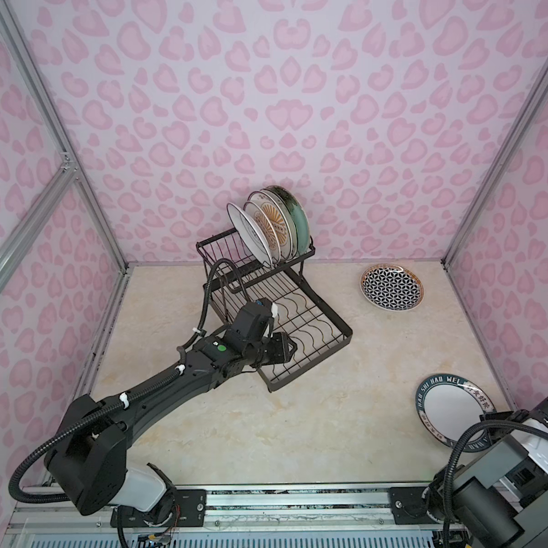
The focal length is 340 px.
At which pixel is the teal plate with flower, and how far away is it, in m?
(299, 216), 0.859 m
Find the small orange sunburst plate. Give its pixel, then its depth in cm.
(255, 214), 83.2 cm
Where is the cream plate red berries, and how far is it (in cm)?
(277, 192), 86.1 cm
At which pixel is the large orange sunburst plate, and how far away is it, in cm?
(270, 210), 84.4 cm
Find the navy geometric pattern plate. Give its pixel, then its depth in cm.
(395, 288), 114.6 cm
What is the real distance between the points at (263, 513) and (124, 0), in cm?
113.1
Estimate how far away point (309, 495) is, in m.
0.78
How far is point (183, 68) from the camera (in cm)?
80.7
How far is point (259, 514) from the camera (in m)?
0.74
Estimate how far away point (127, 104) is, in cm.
85.9
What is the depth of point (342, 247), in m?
1.22
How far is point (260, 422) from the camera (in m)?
0.88
